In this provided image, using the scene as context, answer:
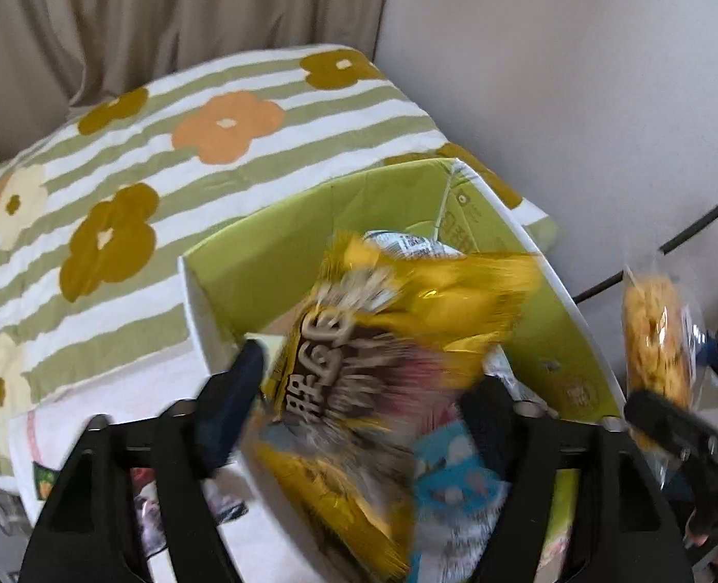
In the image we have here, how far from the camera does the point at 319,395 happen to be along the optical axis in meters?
0.092

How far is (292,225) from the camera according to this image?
233mm

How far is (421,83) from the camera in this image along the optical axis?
0.897 metres

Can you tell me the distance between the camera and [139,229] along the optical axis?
525mm

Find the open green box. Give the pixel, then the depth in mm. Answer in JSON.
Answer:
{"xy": [305, 227], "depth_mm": 243}

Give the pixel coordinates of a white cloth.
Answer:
(114, 402)

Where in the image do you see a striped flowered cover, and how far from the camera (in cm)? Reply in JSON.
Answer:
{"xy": [150, 156], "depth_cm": 59.7}

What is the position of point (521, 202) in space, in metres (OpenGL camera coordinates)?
(0.325, 0.172, -0.557)

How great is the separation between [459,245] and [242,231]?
20.1 cm

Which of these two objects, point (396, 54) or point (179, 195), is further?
point (396, 54)

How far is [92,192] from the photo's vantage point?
21.15 inches

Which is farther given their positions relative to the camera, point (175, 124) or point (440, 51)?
point (440, 51)

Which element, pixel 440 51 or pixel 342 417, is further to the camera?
pixel 440 51

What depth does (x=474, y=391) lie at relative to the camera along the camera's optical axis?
8.4cm

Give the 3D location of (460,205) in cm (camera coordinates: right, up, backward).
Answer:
(9.3, 7.8, -27.2)

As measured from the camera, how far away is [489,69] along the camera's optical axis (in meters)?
0.643

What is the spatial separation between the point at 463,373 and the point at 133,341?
538 millimetres

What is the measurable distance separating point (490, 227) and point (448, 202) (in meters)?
0.052

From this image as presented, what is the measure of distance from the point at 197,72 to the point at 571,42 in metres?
1.011

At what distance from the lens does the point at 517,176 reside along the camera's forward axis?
742 millimetres
